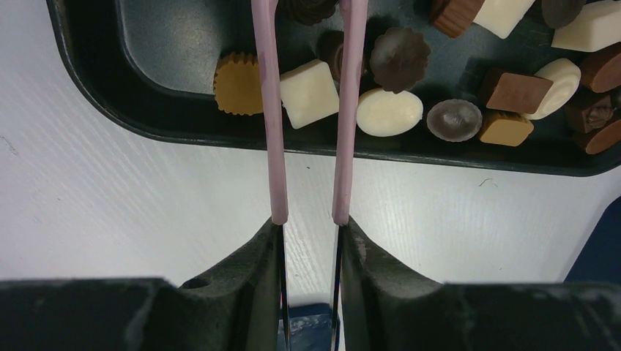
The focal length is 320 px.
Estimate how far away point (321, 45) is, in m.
0.157
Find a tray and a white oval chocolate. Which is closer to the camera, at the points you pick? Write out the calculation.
Tray: at (140, 47), depth ≈ 14.4 cm
White oval chocolate: at (389, 110), depth ≈ 16.9 cm
Compare the depths: 14.4 < 16.9
Closer to the camera: tray
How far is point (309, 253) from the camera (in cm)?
25.3
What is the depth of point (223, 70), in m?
0.139
